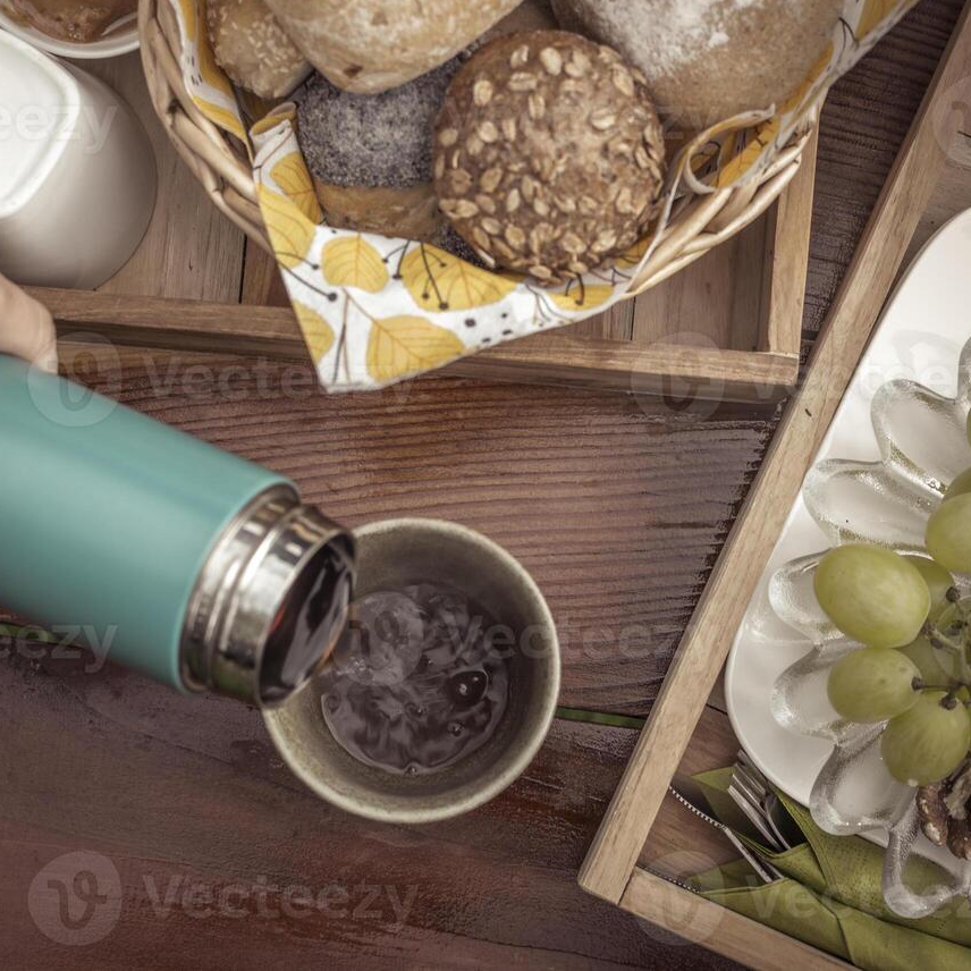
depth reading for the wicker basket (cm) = 50
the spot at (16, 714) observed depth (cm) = 58
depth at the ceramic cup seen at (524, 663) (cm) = 52
